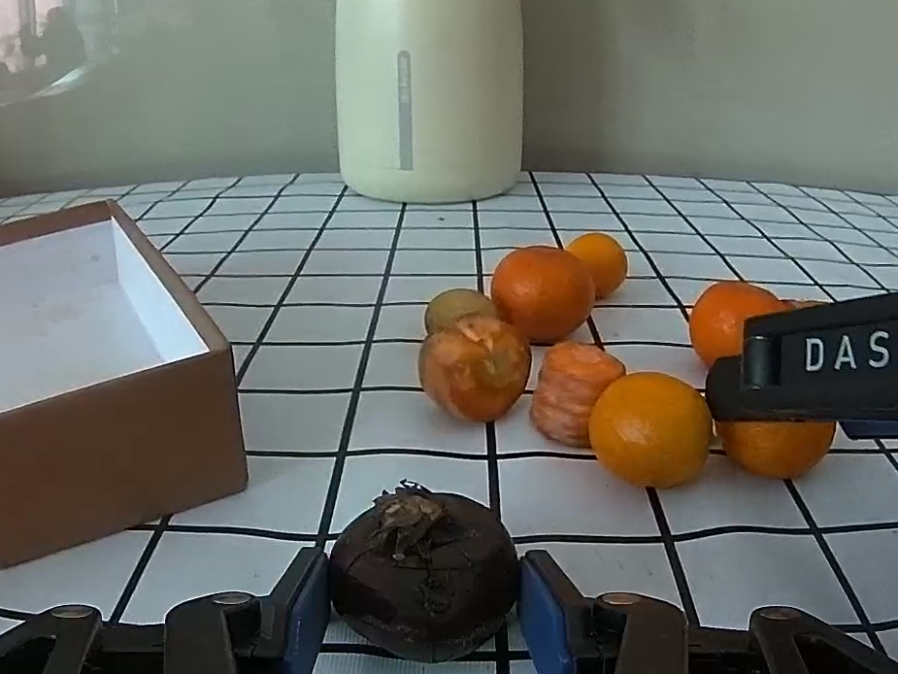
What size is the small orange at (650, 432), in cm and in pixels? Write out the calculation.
Real size ≈ 3.3 cm
Edge pixels: (650, 372), (650, 485)
Size in the image = 485 - 372 = 113 px
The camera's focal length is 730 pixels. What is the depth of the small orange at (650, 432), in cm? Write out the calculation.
Distance = focal length × real size / size in the image = 730 × 3.3 / 113 = 21.3 cm
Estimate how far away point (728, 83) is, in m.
0.55
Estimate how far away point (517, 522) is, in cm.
19.8
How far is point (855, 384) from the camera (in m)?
0.11
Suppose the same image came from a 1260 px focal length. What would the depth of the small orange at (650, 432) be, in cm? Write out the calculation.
Distance = focal length × real size / size in the image = 1260 × 3.3 / 113 = 36.8 cm
